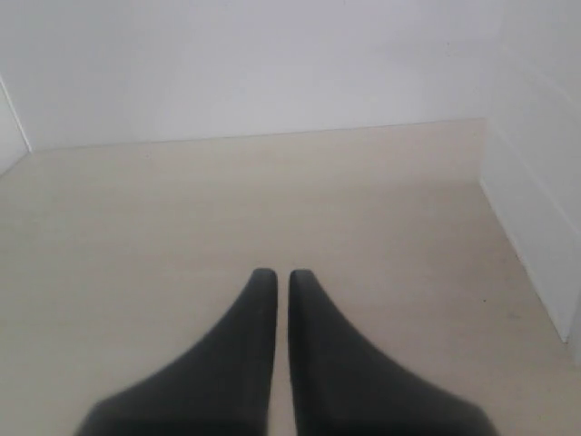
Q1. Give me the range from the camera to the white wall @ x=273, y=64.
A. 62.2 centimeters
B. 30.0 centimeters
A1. A

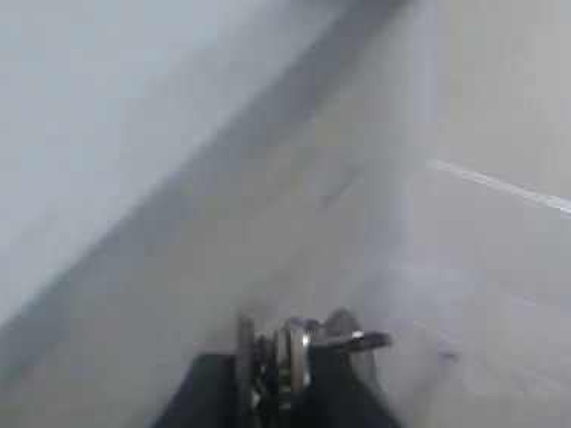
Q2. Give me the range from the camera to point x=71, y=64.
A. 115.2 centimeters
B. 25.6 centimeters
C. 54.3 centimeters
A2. B

